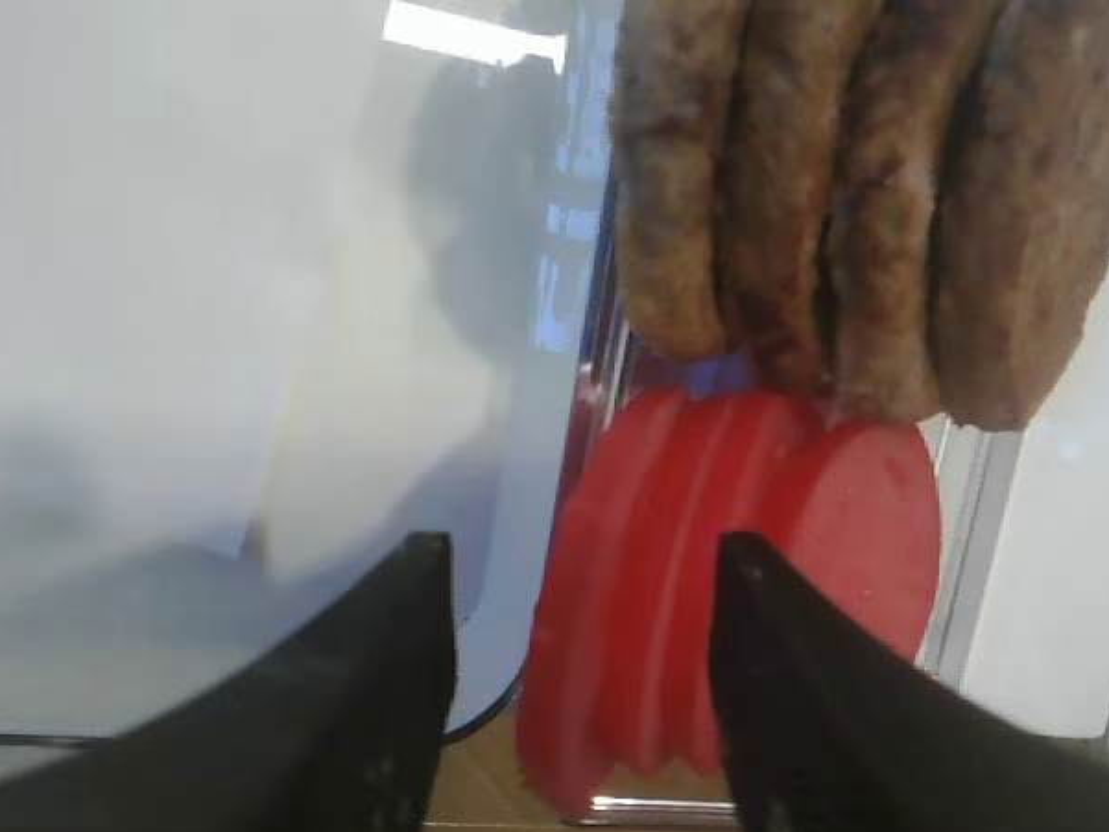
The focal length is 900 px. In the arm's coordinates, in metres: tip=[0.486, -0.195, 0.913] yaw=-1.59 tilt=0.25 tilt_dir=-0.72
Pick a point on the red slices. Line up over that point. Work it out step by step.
Red slices: at (685, 508)
Going straight down, the gripper lands at: (567, 554)
Offset right in the image ≈ 0.023 m
Offset up in the image ≈ 0.002 m
Image right, in the arm's axes = (cos(yaw), sin(yaw)) = (cos(-1.59), sin(-1.59)) = (-0.019, -1.000)
Image up, in the arm's axes = (-sin(yaw), cos(yaw)) = (1.000, -0.019)
Move = offset right * image right + offset up * image up = 0.023 * (-0.019, -1.000) + 0.002 * (1.000, -0.019) = (0.002, -0.023) m
Target = tip + move = (0.486, -0.195) + (0.002, -0.023) = (0.488, -0.218) m
Distance to move = sqrt(0.002^2 + (-0.023)^2) = 0.023 m
Lined up to begin with (within 0.02 m)? 0.023 >= 0.02, so no
